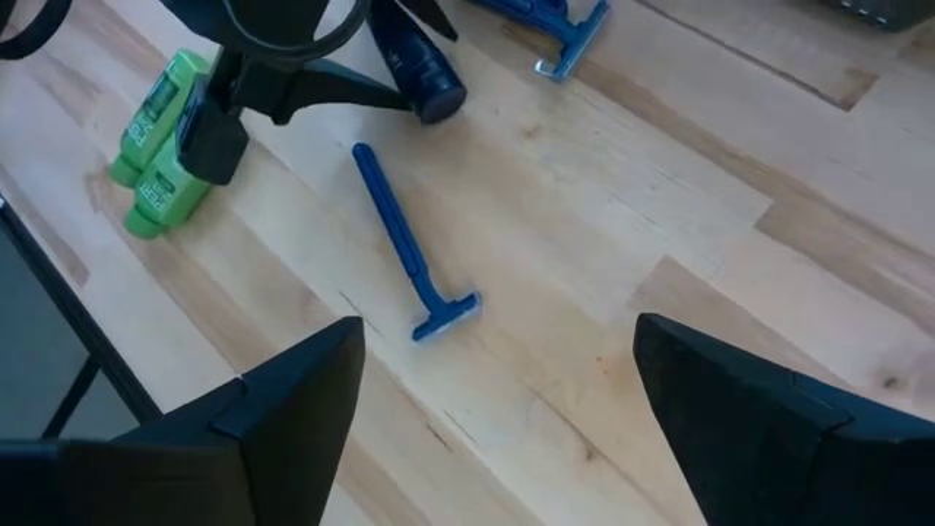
- Suppose the green bottle at (x=151, y=129) slid a tiny bit left within the picture. Would its on-screen distance from the blue razor at (x=446, y=311) grow?
A) no
B) yes
- B)
- If the image were mirrored left-to-right, which side would the green bottle at (x=151, y=129) be on relative to the blue razor at (x=446, y=311), right or left?
A) left
B) right
- B)
